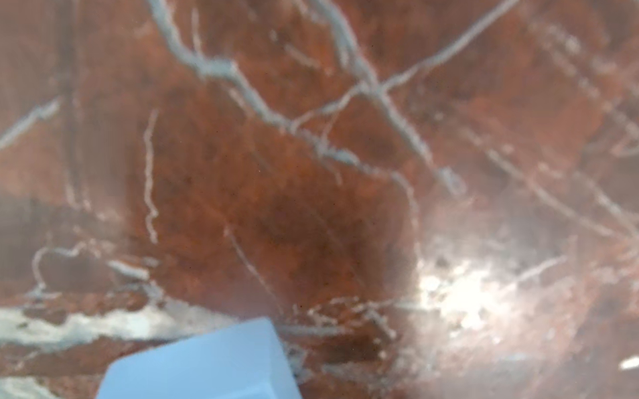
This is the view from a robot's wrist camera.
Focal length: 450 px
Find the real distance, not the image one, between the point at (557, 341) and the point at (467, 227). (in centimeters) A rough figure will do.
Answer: ~3 centimeters
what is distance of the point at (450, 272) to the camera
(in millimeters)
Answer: It's 71 millimeters away.
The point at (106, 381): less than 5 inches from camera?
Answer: Yes
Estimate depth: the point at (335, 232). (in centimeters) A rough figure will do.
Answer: Around 7 centimeters.
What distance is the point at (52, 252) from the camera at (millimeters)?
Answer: Close to 64 millimeters.
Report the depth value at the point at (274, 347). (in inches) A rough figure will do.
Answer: Around 3 inches.
